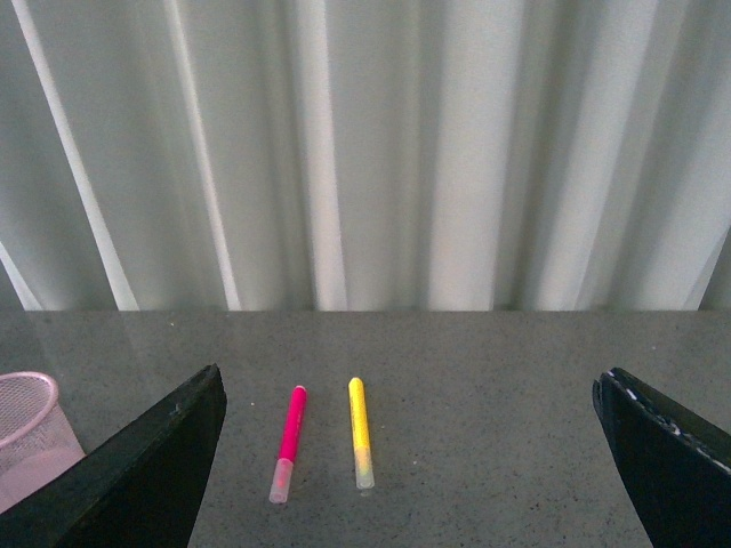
### Taking depth into account, what's the distance between the surface at <569, 50> and the surface at <250, 130>?
A: 0.381 m
B: 0.192 m
C: 0.049 m
D: 0.096 m
A

### I'd like to know how much farther the surface at <589, 335> is than the surface at <377, 426> from where the camera is.
A: 0.133 m
B: 0.384 m
C: 0.226 m
A

### Estimate the real-world distance between the surface at <87, 107> and the surface at <589, 335>.
A: 0.351 m
B: 0.673 m
B

### The surface at <87, 107> is how far from the camera?
A: 0.513 m
B: 0.306 m
C: 0.183 m
D: 0.109 m
A

### The surface at <569, 50> vs the surface at <42, 441>: how much deeper into the scene is the first?
A: 0.113 m
B: 0.170 m
B

